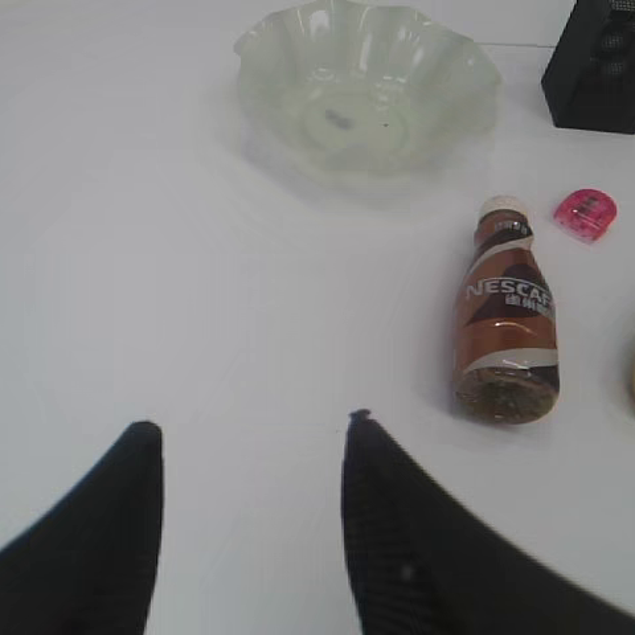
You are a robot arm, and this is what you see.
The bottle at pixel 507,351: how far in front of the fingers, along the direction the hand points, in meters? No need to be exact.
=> 0.22 meters.
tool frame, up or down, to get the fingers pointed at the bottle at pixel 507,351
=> Down.
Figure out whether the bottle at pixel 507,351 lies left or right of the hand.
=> Right.
